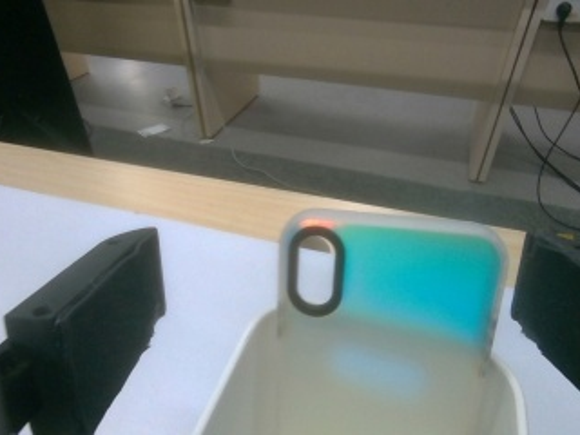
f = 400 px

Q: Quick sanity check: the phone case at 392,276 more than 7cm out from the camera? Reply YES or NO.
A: YES.
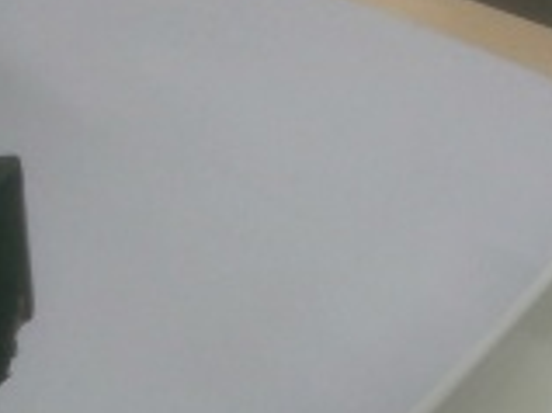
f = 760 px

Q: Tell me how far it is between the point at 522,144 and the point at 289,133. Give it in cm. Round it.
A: 12cm.
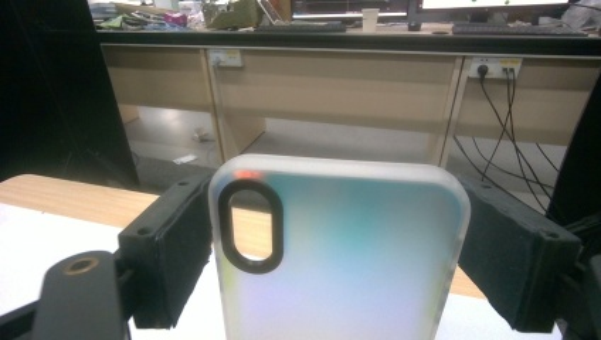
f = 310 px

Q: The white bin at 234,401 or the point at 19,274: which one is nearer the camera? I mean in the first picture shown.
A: The white bin at 234,401.
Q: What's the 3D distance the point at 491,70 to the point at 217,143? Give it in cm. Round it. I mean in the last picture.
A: 138cm.
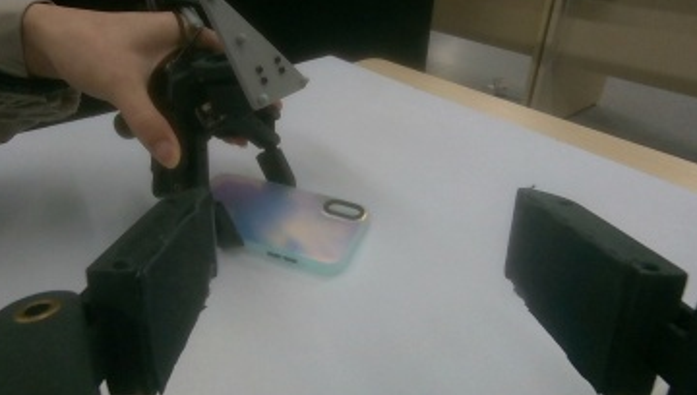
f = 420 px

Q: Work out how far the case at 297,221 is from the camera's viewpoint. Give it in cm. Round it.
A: 33cm.
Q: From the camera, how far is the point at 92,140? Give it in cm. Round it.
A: 46cm.
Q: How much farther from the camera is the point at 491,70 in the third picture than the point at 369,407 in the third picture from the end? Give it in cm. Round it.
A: 96cm.
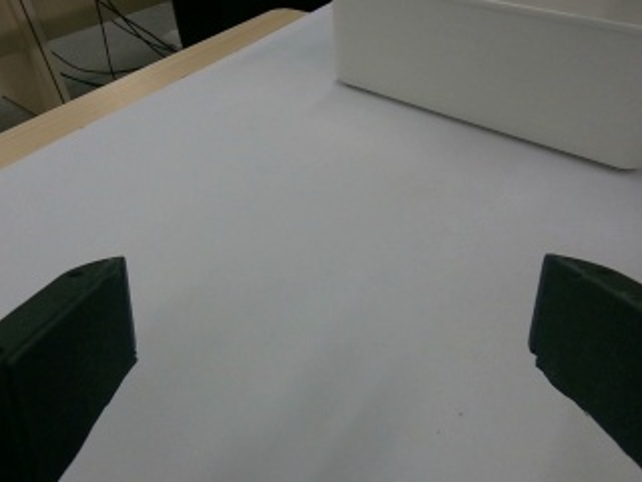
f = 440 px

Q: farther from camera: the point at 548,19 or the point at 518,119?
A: The point at 518,119.
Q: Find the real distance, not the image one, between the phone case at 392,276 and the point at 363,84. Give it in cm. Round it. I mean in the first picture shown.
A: 145cm.
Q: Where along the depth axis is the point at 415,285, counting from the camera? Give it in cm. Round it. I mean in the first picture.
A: 13cm.
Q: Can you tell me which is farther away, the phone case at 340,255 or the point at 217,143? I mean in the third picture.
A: The point at 217,143.
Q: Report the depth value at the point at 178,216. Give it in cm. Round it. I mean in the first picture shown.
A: 39cm.
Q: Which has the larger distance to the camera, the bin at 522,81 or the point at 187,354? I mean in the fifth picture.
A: The bin at 522,81.
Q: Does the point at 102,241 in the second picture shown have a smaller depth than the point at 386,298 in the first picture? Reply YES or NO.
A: NO.
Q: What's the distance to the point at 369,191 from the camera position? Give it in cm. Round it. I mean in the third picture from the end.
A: 8cm.
